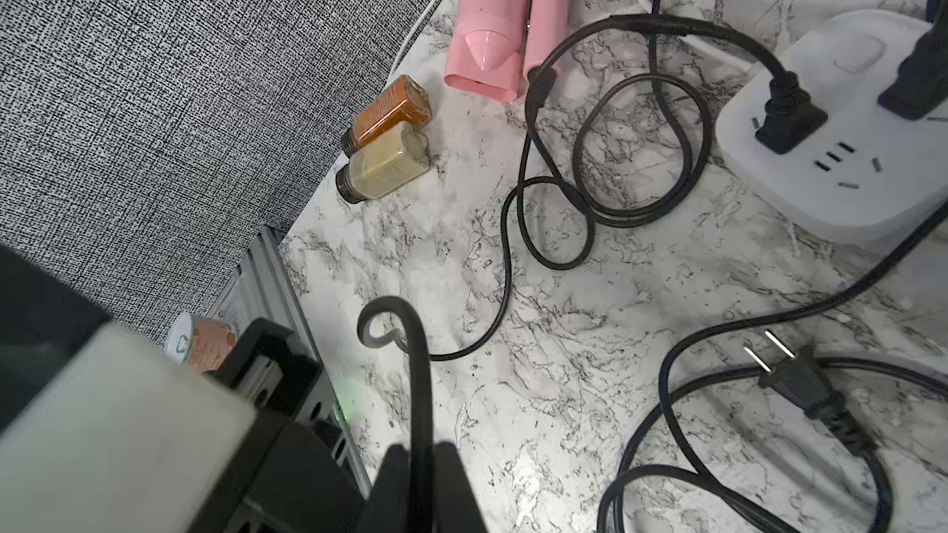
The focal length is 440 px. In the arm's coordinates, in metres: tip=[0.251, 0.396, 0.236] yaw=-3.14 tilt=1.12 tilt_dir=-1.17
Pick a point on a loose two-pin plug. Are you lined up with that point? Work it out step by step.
Loose two-pin plug: pixel (799, 379)
Where the gripper would land if lowered straight down: (675, 485)
Gap right in the image ~ 0.071 m
Gap up in the image ~ 0.042 m
Image right, in the arm's axes = (cos(yaw), sin(yaw)) = (cos(-3.14), sin(-3.14)) = (-1.000, -0.002)
Image up, in the arm's axes = (-sin(yaw), cos(yaw)) = (0.002, -1.000)
Move = gap right * image right + gap up * image up = 0.071 * (-1.000, -0.002) + 0.042 * (0.002, -1.000) = (-0.071, -0.042) m
Target = tip + move = (0.251, 0.396) + (-0.071, -0.042) = (0.180, 0.354) m
Distance to move = sqrt((-0.071)**2 + (-0.042)**2) = 0.082 m
Lined up (within 0.02 m)? 0.082 >= 0.02, so no
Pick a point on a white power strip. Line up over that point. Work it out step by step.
White power strip: pixel (908, 164)
Where the gripper would land if lowered straight down: (675, 485)
Gap right in the image ~ 0.140 m
Gap up in the image ~ 0.124 m
Image right, in the arm's axes = (cos(yaw), sin(yaw)) = (cos(-3.14), sin(-3.14)) = (-1.000, -0.002)
Image up, in the arm's axes = (-sin(yaw), cos(yaw)) = (0.002, -1.000)
Move = gap right * image right + gap up * image up = 0.140 * (-1.000, -0.002) + 0.124 * (0.002, -1.000) = (-0.140, -0.124) m
Target = tip + move = (0.251, 0.396) + (-0.140, -0.124) = (0.111, 0.272) m
Distance to move = sqrt((-0.140)**2 + (-0.124)**2) = 0.187 m
Lined up before moving (within 0.02 m)? 0.187 >= 0.02, so no
